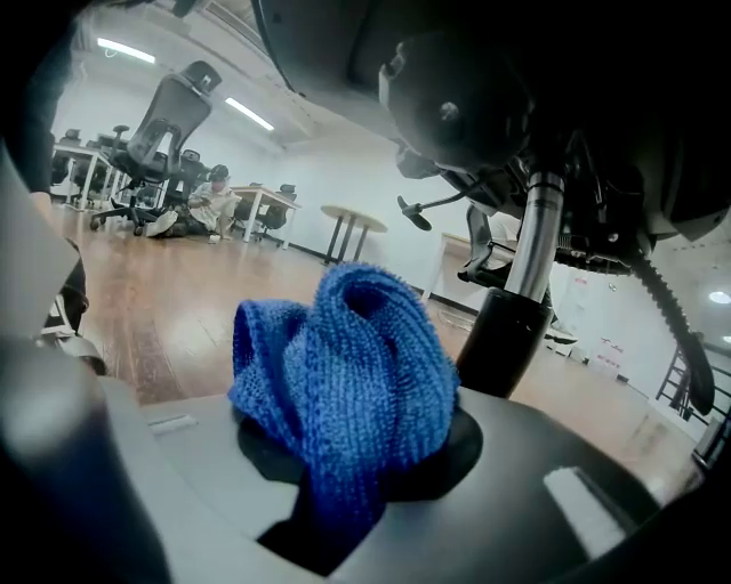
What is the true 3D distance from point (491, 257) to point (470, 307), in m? Estimated: 1.51 m.
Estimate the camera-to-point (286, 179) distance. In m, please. The depth is 3.08 m.
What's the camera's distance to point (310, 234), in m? Close to 2.94 m.
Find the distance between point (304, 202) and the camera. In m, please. It's about 2.97 m away.
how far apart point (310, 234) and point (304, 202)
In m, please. Looks like 0.67 m.
